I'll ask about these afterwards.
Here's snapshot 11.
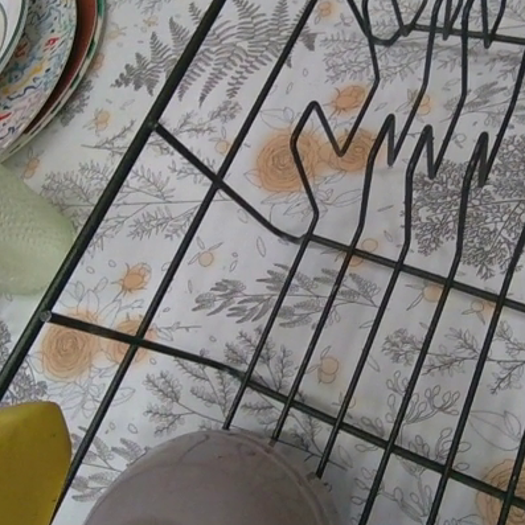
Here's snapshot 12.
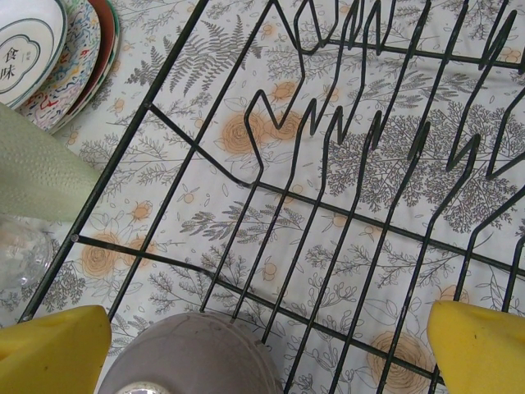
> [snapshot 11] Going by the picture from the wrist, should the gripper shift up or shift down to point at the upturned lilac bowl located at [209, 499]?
down
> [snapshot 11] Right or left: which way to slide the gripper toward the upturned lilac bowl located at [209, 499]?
left
